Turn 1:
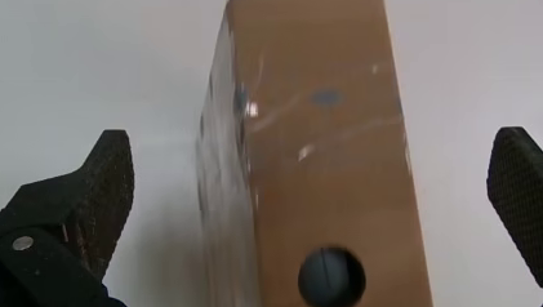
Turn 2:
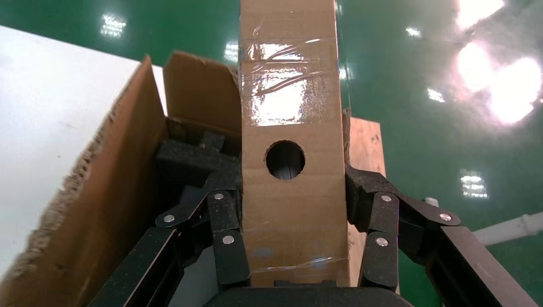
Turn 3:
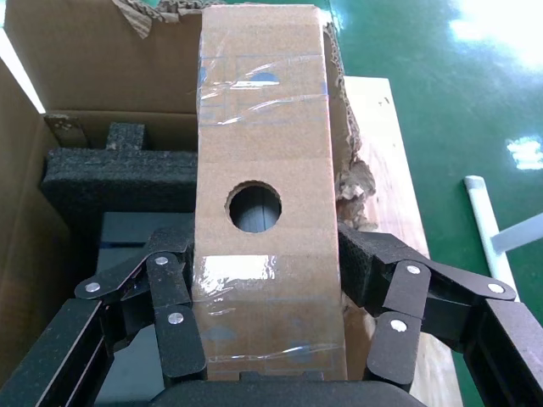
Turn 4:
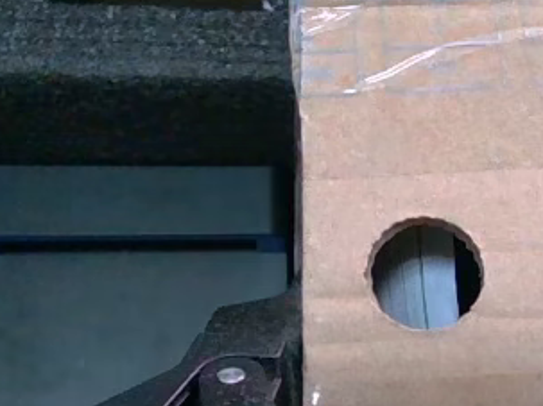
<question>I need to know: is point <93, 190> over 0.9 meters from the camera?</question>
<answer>No</answer>
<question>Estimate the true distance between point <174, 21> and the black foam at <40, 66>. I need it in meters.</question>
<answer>Approximately 0.061 meters</answer>
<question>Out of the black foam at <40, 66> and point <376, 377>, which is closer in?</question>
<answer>Point <376, 377></answer>
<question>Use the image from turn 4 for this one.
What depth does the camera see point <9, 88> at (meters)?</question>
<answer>Approximately 0.359 meters</answer>
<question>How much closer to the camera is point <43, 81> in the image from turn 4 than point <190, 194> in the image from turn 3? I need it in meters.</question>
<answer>0.054 meters</answer>
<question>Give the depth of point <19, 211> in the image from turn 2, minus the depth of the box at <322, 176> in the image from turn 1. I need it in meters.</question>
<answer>0.269 meters</answer>
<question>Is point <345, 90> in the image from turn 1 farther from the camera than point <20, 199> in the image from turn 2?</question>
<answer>No</answer>
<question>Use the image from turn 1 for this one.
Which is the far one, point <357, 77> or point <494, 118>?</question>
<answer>Point <494, 118></answer>
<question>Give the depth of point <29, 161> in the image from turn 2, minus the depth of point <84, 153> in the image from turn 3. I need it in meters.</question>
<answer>0.104 meters</answer>
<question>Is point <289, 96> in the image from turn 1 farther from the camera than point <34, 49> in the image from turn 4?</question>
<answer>No</answer>
